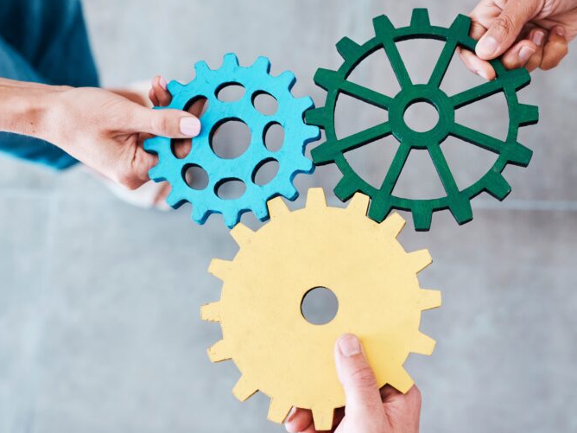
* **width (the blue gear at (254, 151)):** 11cm
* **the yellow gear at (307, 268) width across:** 16cm
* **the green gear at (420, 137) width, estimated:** 15cm
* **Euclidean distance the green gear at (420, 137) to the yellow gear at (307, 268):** 11cm
